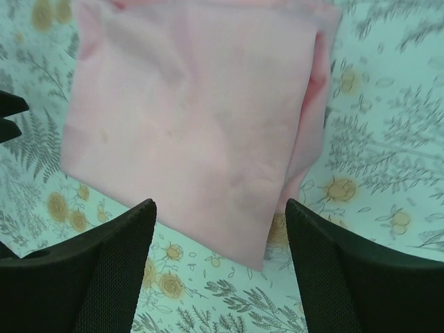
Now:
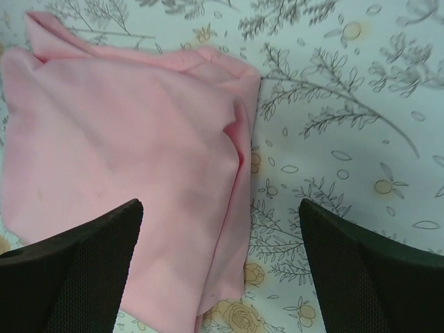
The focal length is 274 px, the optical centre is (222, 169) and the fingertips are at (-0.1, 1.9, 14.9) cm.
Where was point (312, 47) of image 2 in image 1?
out of view
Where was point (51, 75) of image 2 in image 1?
[134, 17]
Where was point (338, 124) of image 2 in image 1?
[437, 34]
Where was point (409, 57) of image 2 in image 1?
out of view
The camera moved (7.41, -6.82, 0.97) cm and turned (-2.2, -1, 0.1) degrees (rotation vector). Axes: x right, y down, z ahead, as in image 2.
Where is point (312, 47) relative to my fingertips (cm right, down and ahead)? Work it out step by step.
Match in image 1: out of view, so can't triangulate
Depth by eye ≈ 16.1 cm
Right of the camera ≈ 5.4 cm
Down from the camera ≈ -7.3 cm
Offset = (right, down, depth) − fingertips = (5.4, -7.3, 16.1) − (-0.1, 1.9, 14.9) = (5.5, -9.2, 1.2) cm
Between the fingers? no
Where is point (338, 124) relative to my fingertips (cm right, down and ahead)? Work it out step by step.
Match in image 1: (437, 34)
Lens distortion: small
With the camera's turn undone = (437, 34) rotated by (2.2, 1, -0.1) degrees = (449, 18)
Shift in x = 449 − 338 = 111 px
Pixels from centre = 449 − 222 = 227 px
Depth = (focal length × move right − pixels from centre × move ahead) ÷ shift = (274 × 7.41 − 227 × 0.97) ÷ 111 = (2030.34 − 220.19) ÷ 111 = 1810.15 ÷ 111 = 16.3 cm
Right of the camera = (x − centre x) × depth ÷ focal length = (338 − 222) × 16.3 ÷ 274 = 6.9 cm
Down from the camera = (y − centre y) × depth ÷ focal length = (124 − 169) × 16.3 ÷ 274 = -2.7 cm
Offset = (right, down, depth) − fingertips = (6.9, -2.7, 16.3) − (-0.1, 1.9, 14.9) = (7.0, -4.6, 1.4) cm
Between the fingers? no
